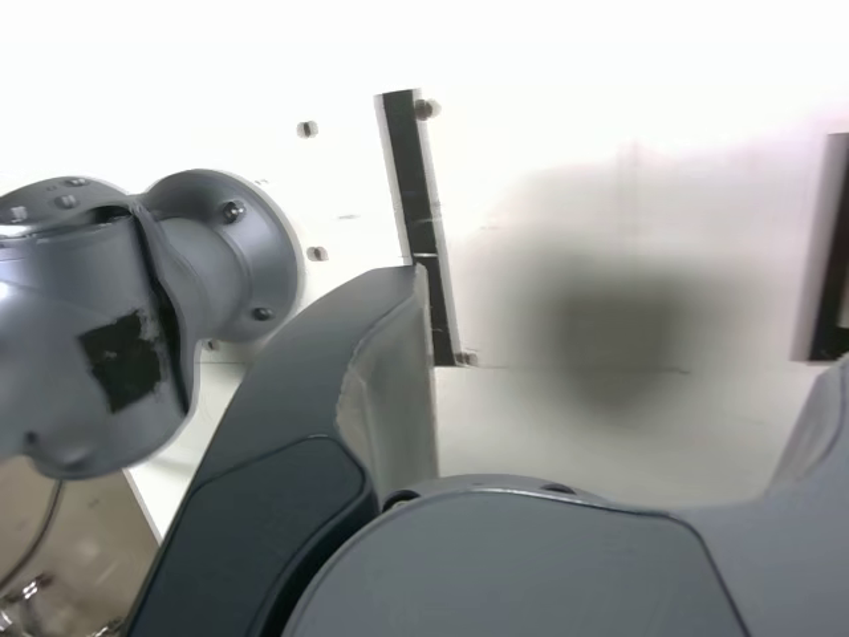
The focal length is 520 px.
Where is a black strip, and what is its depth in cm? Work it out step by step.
Location: (407, 158)
Edges: (395, 91), (445, 365)
Apparent span = sqrt((445 - 395)^2 + (365 - 91)^2) = 279 px
Actual span ≈ 15.0 cm
Distance = focal length * actual span / apparent span = 520 * 15.0 / 279 = 28.0 cm
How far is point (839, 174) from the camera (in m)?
0.214
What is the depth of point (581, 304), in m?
0.267
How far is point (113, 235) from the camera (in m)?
0.198
